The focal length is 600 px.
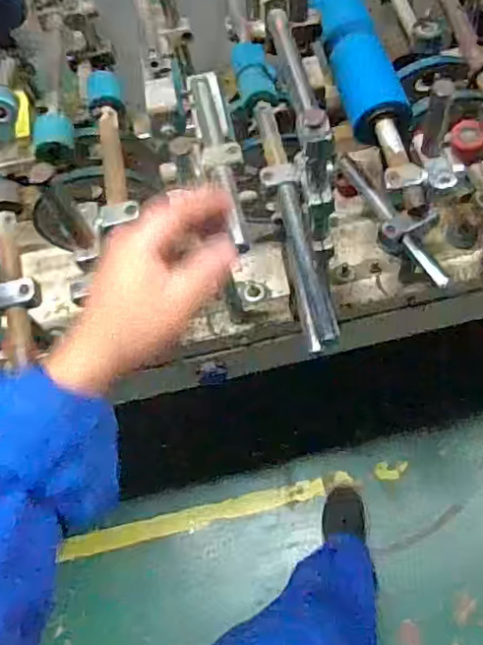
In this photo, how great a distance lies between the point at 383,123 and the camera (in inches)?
27.32

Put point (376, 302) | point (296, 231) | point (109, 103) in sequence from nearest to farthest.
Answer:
point (296, 231), point (109, 103), point (376, 302)

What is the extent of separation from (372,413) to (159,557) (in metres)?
0.63

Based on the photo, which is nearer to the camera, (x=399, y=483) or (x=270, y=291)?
(x=270, y=291)

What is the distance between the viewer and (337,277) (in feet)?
3.25

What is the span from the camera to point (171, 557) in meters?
1.54

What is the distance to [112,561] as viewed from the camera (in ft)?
5.02

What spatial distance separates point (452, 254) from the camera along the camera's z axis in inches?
39.84

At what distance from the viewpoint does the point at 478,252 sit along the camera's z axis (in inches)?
36.68

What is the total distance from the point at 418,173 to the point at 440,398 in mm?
1012

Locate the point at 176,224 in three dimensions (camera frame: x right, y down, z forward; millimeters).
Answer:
(-45, -70, 423)

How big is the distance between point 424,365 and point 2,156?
1.11 m

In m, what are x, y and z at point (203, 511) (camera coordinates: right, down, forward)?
(-0.088, 0.467, 1.570)

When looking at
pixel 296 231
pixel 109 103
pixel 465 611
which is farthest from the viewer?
pixel 465 611

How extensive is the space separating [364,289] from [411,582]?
0.89 metres

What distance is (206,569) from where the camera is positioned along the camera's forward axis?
4.967ft

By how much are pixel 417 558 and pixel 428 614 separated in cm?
11.9

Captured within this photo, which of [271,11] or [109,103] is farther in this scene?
[109,103]

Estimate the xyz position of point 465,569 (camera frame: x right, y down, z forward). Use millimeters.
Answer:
(543, 588, 1447)

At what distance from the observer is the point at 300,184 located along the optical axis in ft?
2.28

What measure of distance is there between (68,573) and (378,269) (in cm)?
103.4

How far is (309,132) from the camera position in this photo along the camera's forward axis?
59.2cm

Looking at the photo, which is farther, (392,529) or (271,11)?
(392,529)
